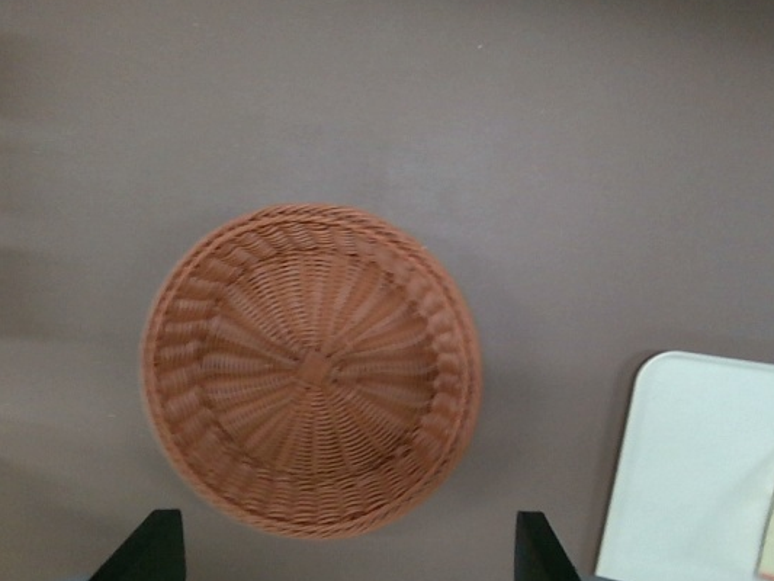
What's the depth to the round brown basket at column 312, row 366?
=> 519 millimetres.
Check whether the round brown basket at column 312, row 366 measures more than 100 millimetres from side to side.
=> Yes.
